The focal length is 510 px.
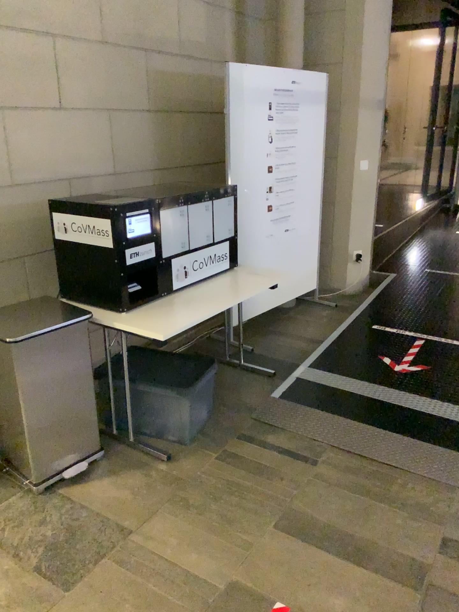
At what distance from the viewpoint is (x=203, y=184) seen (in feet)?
14.0

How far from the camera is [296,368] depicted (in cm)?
336

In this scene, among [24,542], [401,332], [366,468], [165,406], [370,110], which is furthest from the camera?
[370,110]

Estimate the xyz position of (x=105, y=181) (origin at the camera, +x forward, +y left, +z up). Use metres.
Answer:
(3.31, 0.80, 0.77)

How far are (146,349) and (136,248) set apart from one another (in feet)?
2.12

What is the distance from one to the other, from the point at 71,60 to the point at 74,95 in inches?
7.6

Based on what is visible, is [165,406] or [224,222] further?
[224,222]

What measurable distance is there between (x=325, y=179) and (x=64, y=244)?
110 inches

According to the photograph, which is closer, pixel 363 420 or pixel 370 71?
pixel 363 420

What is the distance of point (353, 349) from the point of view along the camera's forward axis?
3.57 meters

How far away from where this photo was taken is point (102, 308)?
8.20ft

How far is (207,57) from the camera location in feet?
13.3

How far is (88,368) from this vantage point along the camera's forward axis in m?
2.36

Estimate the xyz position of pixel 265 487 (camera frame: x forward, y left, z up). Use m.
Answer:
(2.30, -0.17, -0.85)

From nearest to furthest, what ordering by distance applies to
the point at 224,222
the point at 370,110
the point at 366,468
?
the point at 366,468, the point at 224,222, the point at 370,110

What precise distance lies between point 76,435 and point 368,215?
3424 millimetres

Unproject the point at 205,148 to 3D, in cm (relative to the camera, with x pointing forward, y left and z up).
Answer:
(425, 19, 126)

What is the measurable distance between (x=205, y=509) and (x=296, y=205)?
2.65 metres

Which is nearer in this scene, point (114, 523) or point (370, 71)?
point (114, 523)

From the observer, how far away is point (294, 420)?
2809mm

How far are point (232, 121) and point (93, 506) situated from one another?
2.46 metres

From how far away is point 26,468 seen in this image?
2359 millimetres

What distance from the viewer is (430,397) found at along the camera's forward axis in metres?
2.92
